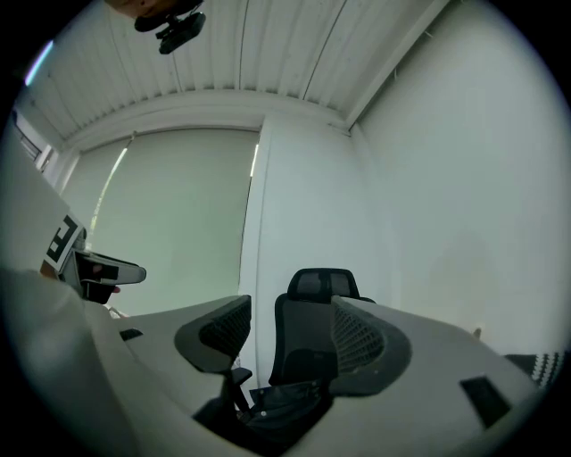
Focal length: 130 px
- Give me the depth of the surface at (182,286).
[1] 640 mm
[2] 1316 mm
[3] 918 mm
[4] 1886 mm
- [3] 918 mm
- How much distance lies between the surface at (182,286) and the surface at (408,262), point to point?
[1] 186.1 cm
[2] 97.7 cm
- [1] 186.1 cm
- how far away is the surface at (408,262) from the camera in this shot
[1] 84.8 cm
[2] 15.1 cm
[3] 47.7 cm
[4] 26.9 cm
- [1] 84.8 cm
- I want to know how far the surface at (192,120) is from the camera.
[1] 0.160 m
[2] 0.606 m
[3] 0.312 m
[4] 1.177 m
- [4] 1.177 m
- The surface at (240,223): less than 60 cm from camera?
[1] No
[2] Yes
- [1] No
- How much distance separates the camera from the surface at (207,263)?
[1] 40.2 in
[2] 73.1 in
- [1] 40.2 in
